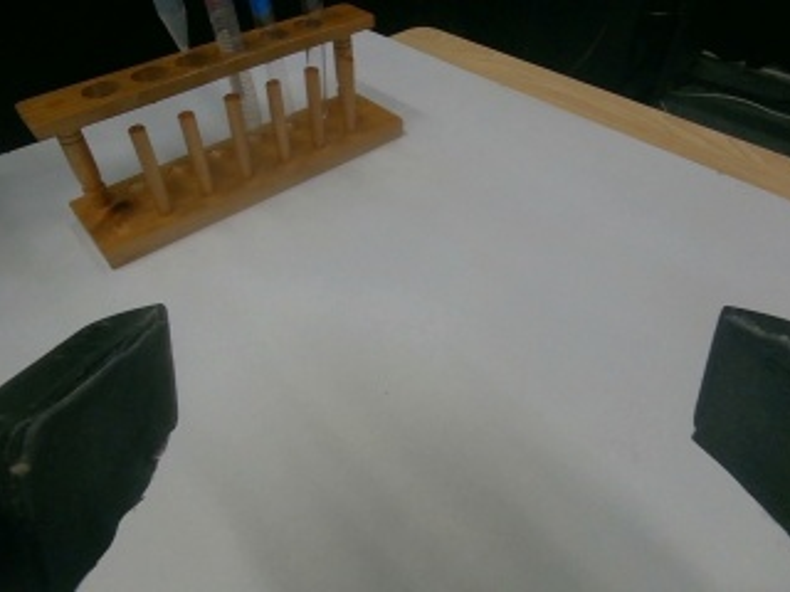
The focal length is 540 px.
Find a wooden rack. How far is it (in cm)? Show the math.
Location: (139, 213)
Opposite edges: (190, 51), (242, 207)
Apparent size = √((242 - 190)² + (207 - 51)²) = 164 px
Actual size ≈ 10.3 cm
Depth = focal length × actual size / apparent size = 540 × 10.3 / 164 = 33.9 cm
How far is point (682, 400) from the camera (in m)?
0.255
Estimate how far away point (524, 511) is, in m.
0.221
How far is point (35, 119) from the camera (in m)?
0.294
